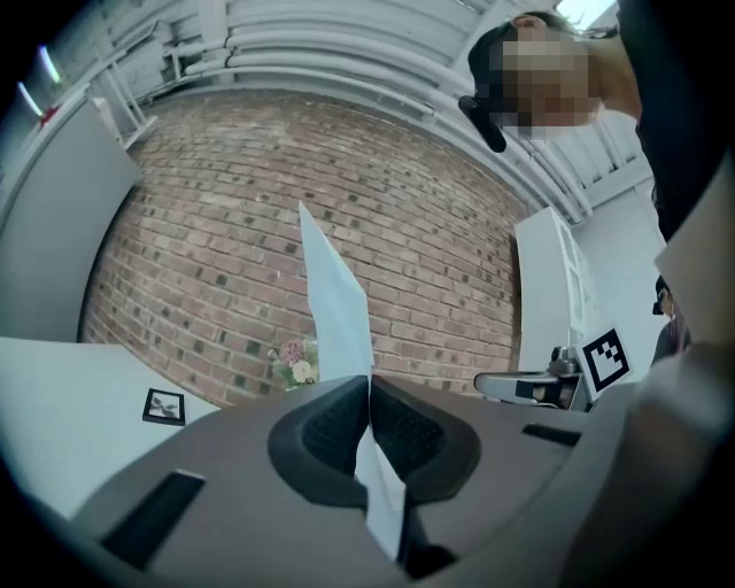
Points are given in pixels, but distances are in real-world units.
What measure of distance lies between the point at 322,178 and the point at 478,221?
2.974 ft

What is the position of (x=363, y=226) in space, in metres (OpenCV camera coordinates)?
(-0.018, -0.267, 0.683)

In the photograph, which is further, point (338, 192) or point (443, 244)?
point (443, 244)

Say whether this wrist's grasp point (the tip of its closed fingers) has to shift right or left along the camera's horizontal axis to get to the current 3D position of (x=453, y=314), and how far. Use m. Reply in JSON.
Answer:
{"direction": "right", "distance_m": 0.365}

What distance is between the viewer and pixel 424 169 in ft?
2.892

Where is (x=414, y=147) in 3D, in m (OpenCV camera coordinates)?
(0.297, -0.938, 0.916)

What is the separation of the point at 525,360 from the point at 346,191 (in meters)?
1.203

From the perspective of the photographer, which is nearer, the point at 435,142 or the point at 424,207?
the point at 424,207

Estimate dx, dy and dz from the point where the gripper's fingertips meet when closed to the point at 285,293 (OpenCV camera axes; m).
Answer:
(-0.287, -0.050, 0.446)

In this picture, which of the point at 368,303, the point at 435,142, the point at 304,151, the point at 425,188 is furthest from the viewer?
the point at 435,142

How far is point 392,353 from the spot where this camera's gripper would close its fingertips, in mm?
532

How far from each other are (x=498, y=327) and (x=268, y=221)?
3.907ft

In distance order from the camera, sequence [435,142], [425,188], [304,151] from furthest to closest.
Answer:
1. [435,142]
2. [425,188]
3. [304,151]

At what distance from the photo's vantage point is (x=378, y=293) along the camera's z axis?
642mm

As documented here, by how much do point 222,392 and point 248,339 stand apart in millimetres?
214

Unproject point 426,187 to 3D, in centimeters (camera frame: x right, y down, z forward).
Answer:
(32.1, -57.4, 84.4)

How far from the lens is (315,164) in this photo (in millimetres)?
691

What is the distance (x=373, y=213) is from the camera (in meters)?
0.712

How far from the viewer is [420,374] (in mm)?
621

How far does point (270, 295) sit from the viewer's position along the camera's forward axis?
541 mm

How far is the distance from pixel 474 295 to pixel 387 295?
468 millimetres

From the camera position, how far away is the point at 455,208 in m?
0.872

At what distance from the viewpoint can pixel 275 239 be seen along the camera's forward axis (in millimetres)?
581

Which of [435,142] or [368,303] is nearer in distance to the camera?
[368,303]

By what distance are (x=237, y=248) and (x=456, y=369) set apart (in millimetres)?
999

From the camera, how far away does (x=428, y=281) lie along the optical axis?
71.3 centimetres

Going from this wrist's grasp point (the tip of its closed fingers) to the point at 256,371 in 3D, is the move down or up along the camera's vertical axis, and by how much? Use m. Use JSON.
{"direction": "down", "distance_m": 0.204}
